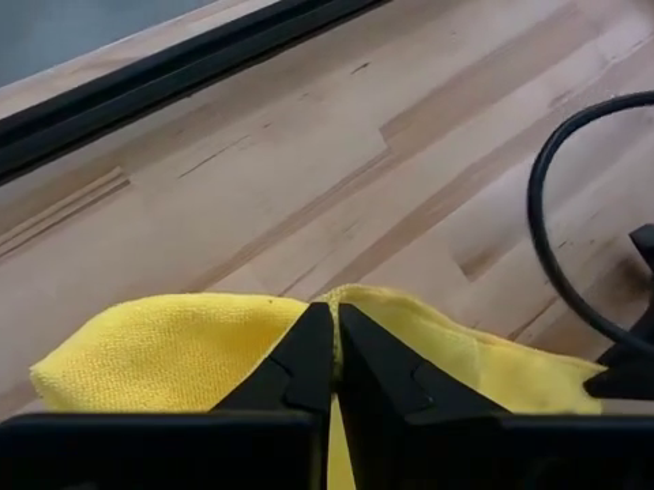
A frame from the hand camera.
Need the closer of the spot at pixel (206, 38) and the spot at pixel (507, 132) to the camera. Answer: the spot at pixel (206, 38)
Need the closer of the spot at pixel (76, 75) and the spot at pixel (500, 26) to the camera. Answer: the spot at pixel (76, 75)
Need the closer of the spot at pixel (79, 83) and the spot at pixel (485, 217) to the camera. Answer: the spot at pixel (79, 83)
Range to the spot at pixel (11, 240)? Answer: 195 millimetres
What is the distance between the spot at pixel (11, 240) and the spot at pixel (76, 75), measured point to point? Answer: 86 millimetres
